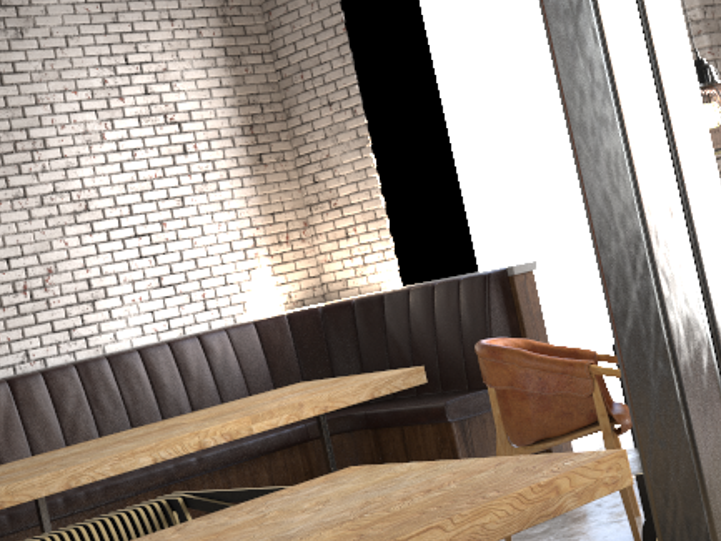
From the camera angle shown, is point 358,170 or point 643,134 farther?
point 358,170

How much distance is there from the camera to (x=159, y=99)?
31.2 feet

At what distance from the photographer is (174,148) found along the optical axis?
31.3 ft

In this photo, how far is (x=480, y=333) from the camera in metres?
8.51

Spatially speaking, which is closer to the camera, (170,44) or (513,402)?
(513,402)

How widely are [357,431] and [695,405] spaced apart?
7919 mm

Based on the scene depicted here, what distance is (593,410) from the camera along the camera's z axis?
603 cm

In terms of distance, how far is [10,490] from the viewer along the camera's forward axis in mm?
5991

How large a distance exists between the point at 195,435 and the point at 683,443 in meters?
5.93

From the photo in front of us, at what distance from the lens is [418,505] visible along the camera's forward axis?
134 inches

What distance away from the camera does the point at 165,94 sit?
9.54 m

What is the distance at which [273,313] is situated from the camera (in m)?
9.88

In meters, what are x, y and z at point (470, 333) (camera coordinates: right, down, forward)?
(0.63, 0.36, 8.57)

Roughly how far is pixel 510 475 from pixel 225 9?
6.94 meters

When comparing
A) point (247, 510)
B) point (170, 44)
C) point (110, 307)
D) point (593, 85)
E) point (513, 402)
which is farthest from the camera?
point (170, 44)

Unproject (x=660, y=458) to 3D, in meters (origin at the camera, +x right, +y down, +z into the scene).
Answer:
(0.17, 0.10, 0.83)

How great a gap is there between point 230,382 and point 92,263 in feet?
3.67

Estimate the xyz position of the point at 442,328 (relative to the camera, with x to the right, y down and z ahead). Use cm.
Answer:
(48, 34, 874)

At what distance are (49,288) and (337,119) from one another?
2.31 meters

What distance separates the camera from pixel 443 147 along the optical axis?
1011 cm

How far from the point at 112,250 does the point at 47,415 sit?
4.58 feet

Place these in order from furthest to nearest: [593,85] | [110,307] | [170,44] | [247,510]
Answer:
[170,44], [110,307], [247,510], [593,85]

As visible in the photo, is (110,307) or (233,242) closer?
(110,307)
